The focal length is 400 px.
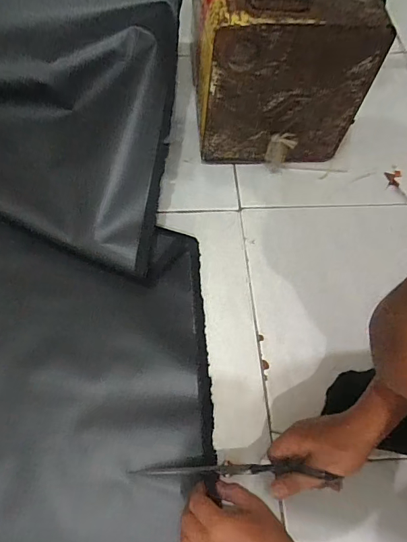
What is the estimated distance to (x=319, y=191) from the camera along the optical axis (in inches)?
28.07

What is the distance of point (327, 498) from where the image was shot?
1.585 feet

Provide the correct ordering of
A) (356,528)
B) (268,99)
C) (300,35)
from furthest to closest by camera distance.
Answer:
(268,99) → (300,35) → (356,528)

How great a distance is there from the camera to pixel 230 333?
1.871 feet

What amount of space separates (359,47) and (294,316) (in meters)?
0.367

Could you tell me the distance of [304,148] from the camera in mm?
710

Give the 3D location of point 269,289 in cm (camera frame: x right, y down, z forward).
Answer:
(9.8, 3.2, 61.5)

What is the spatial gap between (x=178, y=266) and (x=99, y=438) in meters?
0.267

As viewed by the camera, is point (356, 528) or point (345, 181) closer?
point (356, 528)

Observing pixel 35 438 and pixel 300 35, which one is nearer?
pixel 35 438

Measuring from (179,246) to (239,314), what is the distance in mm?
138

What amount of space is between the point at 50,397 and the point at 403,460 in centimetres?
45.8

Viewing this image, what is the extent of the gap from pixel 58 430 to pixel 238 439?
23.2 cm

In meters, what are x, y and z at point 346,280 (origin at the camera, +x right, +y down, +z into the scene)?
(0.218, 0.019, 0.632)

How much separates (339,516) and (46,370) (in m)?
0.413

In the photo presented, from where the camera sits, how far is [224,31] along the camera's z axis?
1.722 ft

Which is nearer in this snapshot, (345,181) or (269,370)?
(269,370)

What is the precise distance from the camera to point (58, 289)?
0.555 metres

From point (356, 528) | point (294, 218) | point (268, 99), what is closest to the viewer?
point (356, 528)

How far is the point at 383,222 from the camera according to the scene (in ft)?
2.286

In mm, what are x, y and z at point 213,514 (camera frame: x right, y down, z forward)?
(10, 252, 392)

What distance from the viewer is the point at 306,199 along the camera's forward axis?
0.702 m

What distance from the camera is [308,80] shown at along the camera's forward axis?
23.47 inches
